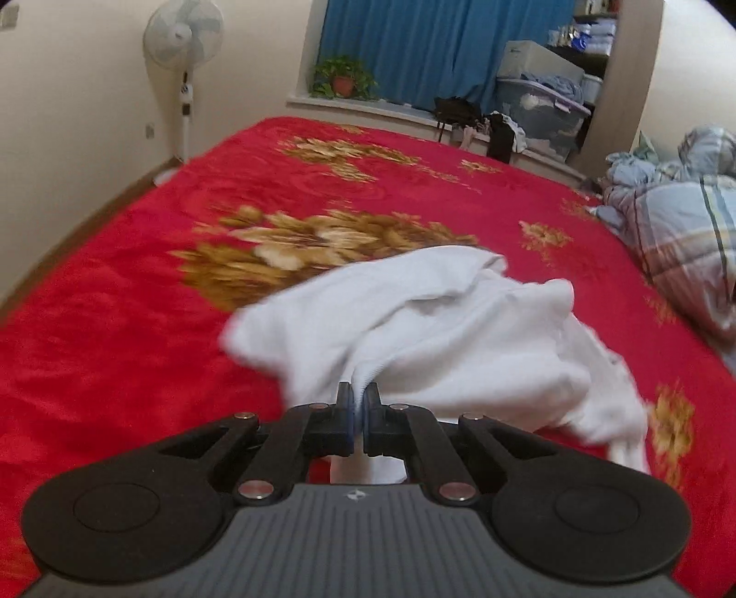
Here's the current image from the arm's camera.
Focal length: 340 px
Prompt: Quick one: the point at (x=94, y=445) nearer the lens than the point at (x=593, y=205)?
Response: yes

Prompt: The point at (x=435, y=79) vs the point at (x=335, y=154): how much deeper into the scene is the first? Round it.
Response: The point at (x=435, y=79) is 44 inches farther back.

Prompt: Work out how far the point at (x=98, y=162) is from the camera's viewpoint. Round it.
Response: The depth is 46 inches.

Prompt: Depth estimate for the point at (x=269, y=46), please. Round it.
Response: Somewhere near 58 inches.

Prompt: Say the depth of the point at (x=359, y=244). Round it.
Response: Estimated at 21 inches.

